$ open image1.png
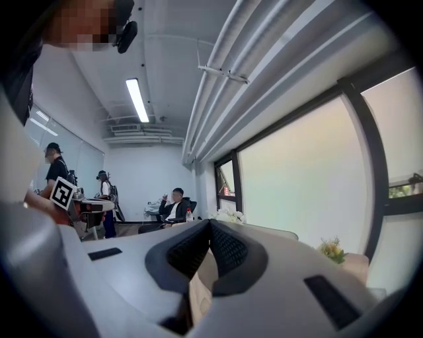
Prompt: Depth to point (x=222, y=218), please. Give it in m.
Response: The distance between the lens and point (x=222, y=218) is 0.41 meters.

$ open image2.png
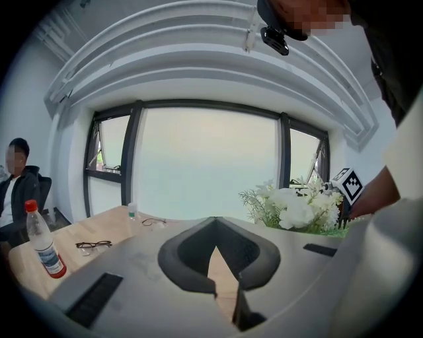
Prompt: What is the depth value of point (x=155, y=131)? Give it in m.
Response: Measured from the camera, point (x=155, y=131) is 0.93 meters away.

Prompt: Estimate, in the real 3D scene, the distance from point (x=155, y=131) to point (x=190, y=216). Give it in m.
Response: The 3D distance between point (x=155, y=131) and point (x=190, y=216) comes to 0.96 meters.

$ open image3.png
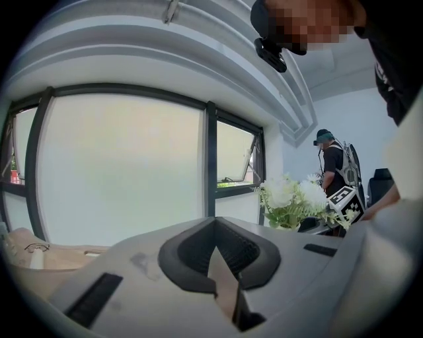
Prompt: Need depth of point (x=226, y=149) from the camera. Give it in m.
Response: From the viewpoint of this photo, point (x=226, y=149) is 1.21 meters away.

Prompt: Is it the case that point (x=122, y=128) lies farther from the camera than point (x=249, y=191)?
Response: no

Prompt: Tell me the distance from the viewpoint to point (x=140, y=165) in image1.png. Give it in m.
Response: Point (x=140, y=165) in image1.png is at a depth of 2.74 meters.

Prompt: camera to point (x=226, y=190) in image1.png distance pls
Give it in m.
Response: Seen from the camera, point (x=226, y=190) in image1.png lies at a depth of 2.30 meters.

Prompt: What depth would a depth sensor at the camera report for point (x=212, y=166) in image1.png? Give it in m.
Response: From where the picture was taken, point (x=212, y=166) in image1.png is about 2.51 meters away.

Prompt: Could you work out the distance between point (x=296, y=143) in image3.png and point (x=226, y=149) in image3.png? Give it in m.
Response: The real-world distance between point (x=296, y=143) in image3.png and point (x=226, y=149) in image3.png is approximately 1.72 meters.

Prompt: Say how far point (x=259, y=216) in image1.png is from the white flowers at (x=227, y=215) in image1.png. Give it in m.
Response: distance from point (x=259, y=216) in image1.png to the white flowers at (x=227, y=215) in image1.png is roughly 1.09 meters

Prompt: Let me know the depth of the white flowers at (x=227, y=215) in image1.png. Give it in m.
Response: Looking through the camera, the white flowers at (x=227, y=215) in image1.png is about 0.42 meters away.

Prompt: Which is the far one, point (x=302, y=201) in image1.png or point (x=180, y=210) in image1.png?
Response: As for point (x=302, y=201) in image1.png and point (x=180, y=210) in image1.png, the farther away is point (x=180, y=210) in image1.png.

